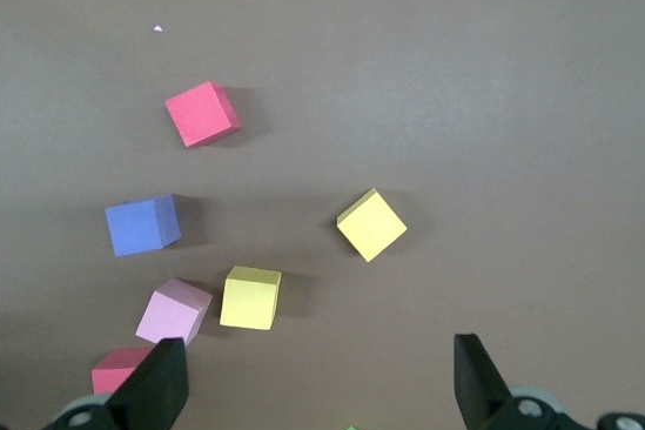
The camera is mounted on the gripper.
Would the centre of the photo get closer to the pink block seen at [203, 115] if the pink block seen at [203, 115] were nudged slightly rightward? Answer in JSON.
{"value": "yes"}

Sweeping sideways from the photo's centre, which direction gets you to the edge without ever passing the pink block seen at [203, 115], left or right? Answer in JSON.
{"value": "right"}

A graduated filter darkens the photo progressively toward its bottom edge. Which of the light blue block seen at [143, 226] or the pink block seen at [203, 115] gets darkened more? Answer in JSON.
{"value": "the light blue block"}

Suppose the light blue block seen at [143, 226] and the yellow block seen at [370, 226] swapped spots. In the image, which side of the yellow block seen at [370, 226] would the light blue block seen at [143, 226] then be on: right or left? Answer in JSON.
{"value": "right"}

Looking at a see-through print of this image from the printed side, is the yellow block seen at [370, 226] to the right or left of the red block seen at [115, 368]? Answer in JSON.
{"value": "right"}

